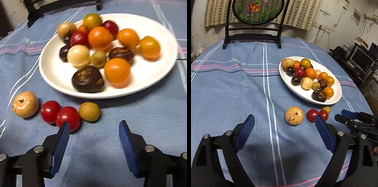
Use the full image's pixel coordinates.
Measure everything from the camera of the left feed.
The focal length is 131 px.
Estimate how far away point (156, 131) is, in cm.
13.6
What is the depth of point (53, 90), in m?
0.215
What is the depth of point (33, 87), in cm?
23.4
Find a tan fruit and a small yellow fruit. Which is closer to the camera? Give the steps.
Tan fruit: at (25, 104), depth ≈ 17.5 cm
Small yellow fruit: at (89, 111), depth ≈ 15.4 cm
Depths: 15.4 < 17.5
Closer to the camera: small yellow fruit
